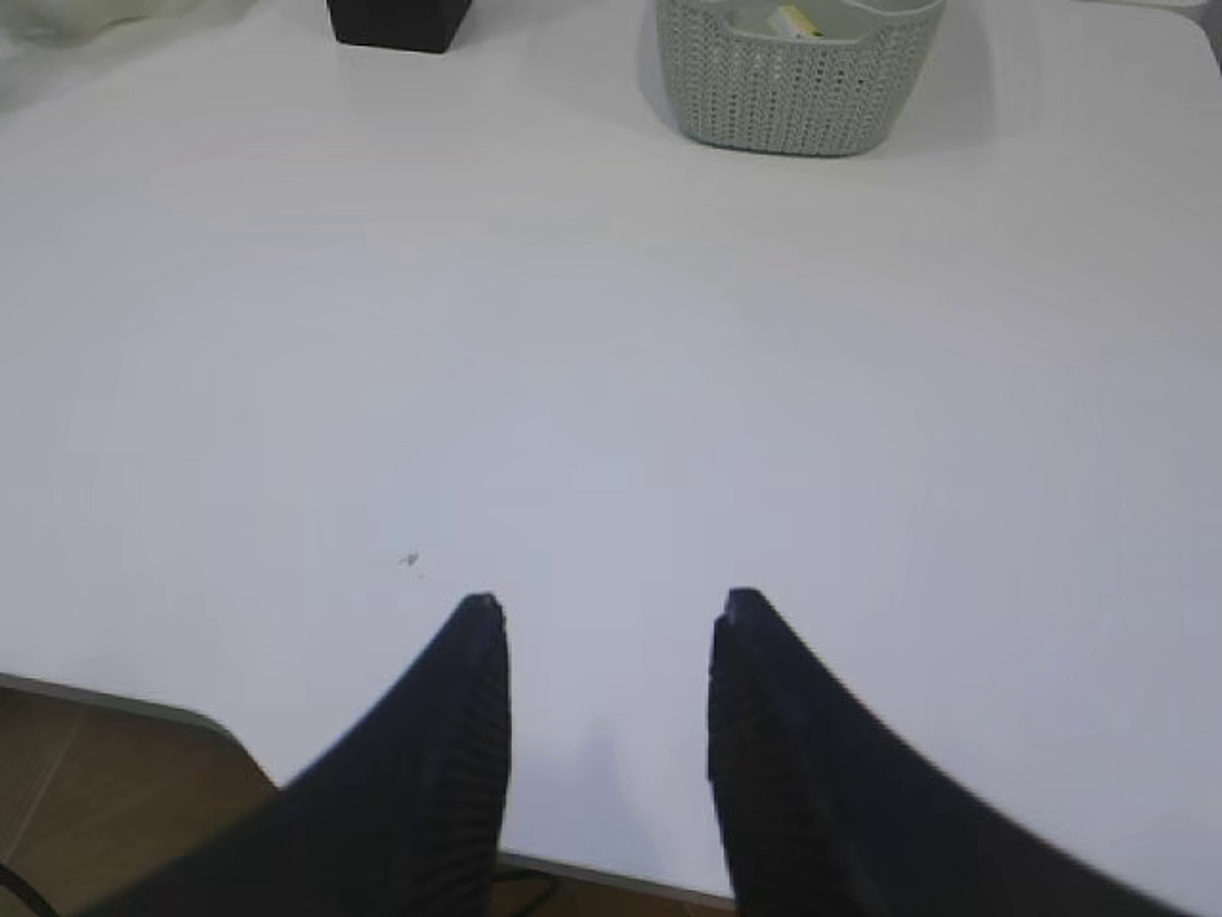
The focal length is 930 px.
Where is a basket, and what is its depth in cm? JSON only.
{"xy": [800, 88], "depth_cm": 48.9}
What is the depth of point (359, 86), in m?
0.573
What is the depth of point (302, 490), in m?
0.392
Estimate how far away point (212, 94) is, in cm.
56.9
